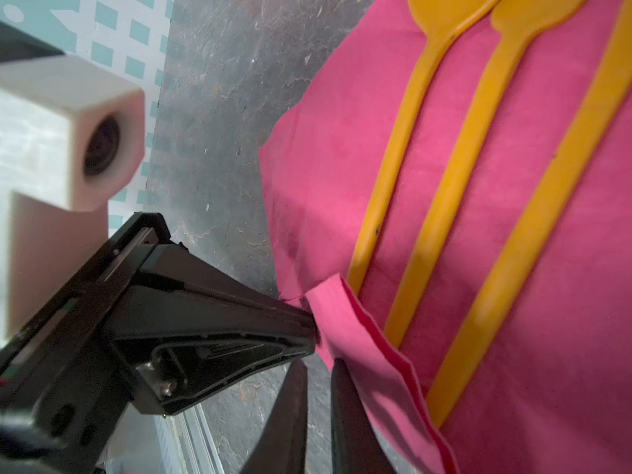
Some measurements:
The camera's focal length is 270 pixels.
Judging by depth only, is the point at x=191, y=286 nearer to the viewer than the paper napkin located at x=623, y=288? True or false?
False

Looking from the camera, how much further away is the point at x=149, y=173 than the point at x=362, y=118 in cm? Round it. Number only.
38

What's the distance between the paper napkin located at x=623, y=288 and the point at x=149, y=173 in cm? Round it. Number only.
60

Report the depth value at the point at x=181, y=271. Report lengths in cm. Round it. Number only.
12

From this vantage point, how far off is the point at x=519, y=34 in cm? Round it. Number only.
7

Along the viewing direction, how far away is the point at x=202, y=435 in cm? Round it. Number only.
24

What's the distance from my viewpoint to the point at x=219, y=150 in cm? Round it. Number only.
25

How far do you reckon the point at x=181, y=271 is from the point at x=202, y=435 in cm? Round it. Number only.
20

